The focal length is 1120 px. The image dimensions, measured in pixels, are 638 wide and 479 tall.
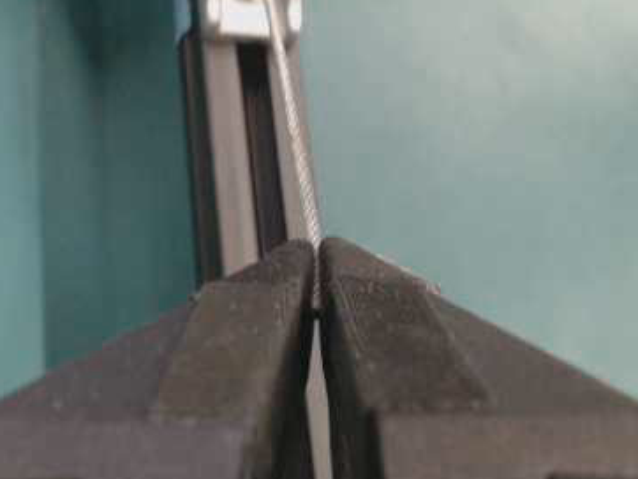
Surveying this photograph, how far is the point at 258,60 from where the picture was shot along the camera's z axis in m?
0.22

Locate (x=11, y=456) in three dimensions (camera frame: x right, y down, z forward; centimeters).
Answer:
(-1.8, 1.3, 6.5)

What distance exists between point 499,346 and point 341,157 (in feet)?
0.56

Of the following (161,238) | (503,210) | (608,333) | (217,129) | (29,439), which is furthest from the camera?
(503,210)

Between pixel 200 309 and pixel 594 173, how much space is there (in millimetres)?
195

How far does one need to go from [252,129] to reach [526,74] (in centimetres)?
9.7

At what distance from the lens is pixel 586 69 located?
289 mm

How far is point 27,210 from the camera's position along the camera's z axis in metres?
0.23

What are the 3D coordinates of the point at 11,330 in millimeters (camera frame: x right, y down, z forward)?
(-40, 12, 145)

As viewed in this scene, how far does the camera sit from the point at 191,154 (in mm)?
218

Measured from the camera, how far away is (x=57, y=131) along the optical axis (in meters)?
0.24

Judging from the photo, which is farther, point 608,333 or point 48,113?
point 48,113

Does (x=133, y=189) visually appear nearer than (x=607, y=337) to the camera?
No

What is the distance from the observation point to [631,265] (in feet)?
0.88

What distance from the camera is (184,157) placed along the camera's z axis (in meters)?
0.24

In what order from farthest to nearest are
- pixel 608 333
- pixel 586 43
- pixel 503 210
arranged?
pixel 586 43
pixel 503 210
pixel 608 333

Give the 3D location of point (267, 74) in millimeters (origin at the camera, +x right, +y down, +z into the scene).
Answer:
(-10, -32, 217)

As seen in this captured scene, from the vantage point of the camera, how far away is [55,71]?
0.792ft

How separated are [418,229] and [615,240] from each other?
0.166 feet

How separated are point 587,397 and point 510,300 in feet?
0.59

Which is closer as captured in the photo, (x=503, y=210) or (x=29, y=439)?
(x=29, y=439)

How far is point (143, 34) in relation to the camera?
252 mm

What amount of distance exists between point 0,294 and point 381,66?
0.15 m
